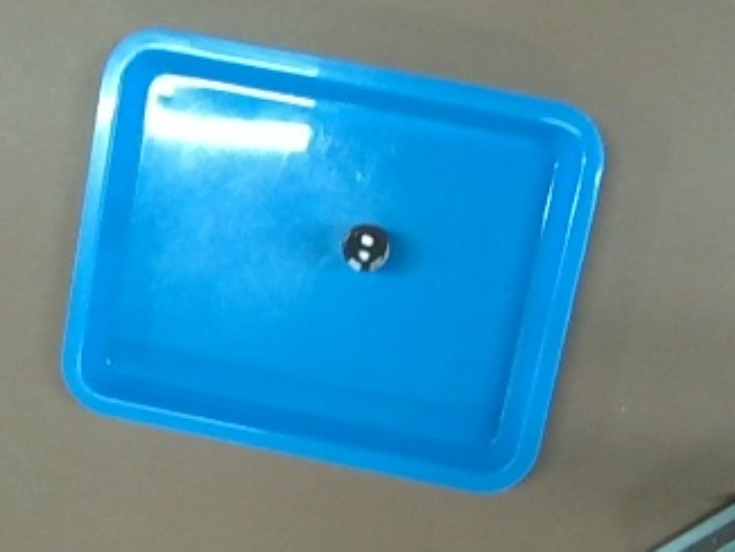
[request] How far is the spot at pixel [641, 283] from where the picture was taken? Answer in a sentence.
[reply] I'd say 0.611 m.
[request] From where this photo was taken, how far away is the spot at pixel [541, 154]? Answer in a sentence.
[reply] It's 0.603 m away.
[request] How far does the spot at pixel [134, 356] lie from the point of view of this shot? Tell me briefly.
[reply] Looks like 0.624 m.
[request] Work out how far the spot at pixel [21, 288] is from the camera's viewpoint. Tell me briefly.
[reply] 0.623 m.
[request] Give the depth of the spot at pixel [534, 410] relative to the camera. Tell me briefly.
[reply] Approximately 0.589 m.
